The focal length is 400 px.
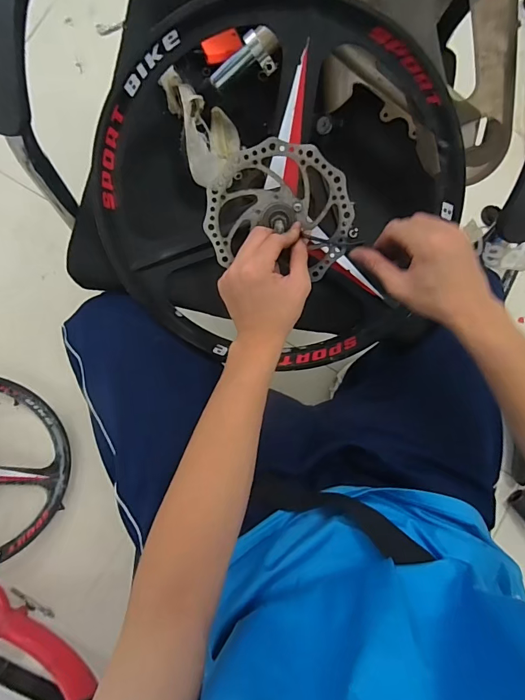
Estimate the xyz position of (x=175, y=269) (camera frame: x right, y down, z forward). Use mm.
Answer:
(-109, -103, 506)

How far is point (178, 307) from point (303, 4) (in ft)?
1.15

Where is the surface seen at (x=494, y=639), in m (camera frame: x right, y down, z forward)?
(0.155, 0.192, 0.272)

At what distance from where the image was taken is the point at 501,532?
105.9cm

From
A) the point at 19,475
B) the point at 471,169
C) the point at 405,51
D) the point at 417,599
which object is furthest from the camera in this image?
the point at 19,475

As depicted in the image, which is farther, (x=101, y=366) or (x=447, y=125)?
(x=101, y=366)

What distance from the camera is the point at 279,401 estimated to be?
0.56m

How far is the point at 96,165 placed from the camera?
16.95 inches

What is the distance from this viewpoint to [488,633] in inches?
10.95

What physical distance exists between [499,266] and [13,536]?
111.6 cm

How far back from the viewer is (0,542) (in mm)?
972

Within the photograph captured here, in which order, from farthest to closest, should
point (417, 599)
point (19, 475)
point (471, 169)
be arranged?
point (19, 475) → point (471, 169) → point (417, 599)

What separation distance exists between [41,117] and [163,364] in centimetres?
78.2

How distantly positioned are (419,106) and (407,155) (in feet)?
0.39

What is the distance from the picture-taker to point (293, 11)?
0.37m

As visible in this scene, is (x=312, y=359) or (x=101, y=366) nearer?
(x=101, y=366)

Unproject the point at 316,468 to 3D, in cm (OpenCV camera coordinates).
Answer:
(6.6, 14.2, 48.9)

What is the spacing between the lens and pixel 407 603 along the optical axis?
319mm

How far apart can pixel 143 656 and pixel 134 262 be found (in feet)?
1.25

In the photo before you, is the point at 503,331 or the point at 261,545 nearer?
the point at 503,331

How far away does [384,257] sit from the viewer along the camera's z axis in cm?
39.9

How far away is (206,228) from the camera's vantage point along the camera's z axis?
16.66 inches

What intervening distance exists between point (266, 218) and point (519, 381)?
286 millimetres
